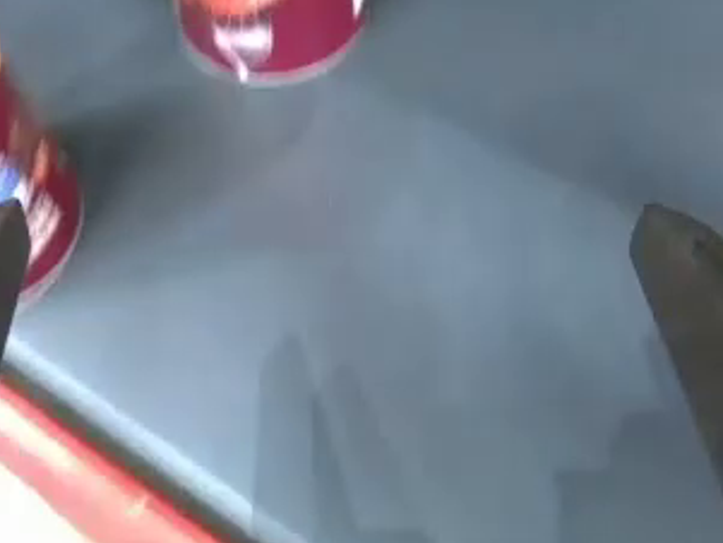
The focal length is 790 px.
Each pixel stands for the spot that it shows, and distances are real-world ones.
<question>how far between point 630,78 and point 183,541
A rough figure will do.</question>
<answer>0.18 metres</answer>
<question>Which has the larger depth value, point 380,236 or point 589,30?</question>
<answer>Point 589,30</answer>
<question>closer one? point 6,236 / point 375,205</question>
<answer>Point 6,236</answer>
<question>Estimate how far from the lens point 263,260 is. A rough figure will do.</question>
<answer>0.21 metres</answer>
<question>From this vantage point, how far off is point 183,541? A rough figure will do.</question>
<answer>0.18 metres</answer>
